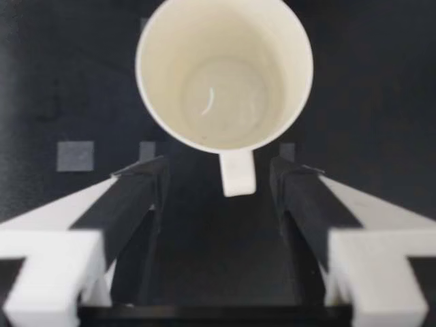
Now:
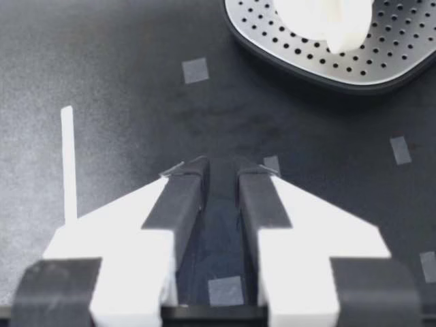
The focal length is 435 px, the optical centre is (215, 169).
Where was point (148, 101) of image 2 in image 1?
out of view
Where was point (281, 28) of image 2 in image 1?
out of view
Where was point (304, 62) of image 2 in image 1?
out of view
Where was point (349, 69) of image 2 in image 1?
out of view
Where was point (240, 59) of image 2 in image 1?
out of view
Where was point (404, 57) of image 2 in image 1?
out of view
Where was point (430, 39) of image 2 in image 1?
out of view
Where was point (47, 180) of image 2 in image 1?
out of view
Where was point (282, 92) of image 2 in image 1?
out of view
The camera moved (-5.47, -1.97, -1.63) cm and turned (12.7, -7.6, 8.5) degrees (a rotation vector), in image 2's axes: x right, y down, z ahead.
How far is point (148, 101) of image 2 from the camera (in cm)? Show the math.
In image 1: out of view, so can't triangulate
Depth by eye ≈ 33.9 cm
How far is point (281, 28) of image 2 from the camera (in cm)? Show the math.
In image 1: out of view, so can't triangulate
Depth by eye ≈ 29.8 cm
